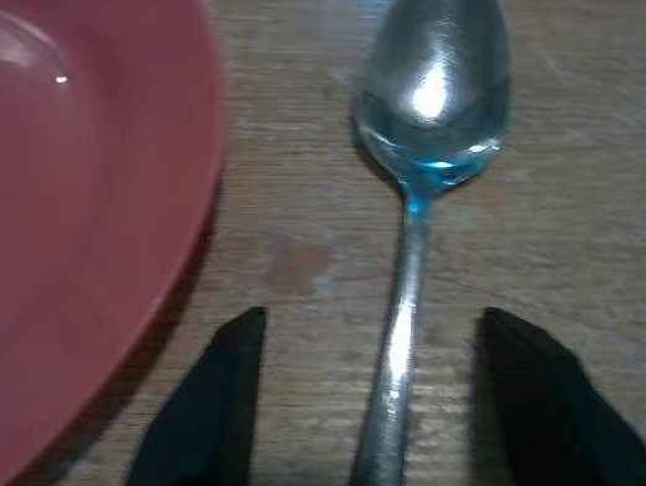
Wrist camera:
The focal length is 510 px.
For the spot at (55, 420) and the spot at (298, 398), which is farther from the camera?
the spot at (298, 398)
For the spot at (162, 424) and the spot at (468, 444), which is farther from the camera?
the spot at (468, 444)
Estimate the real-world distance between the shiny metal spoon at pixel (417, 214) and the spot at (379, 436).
0.044 m
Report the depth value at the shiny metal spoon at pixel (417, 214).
0.104 m
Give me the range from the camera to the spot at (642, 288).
0.103 m
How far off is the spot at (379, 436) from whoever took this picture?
0.087 m
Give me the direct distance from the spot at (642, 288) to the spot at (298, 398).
0.073 m
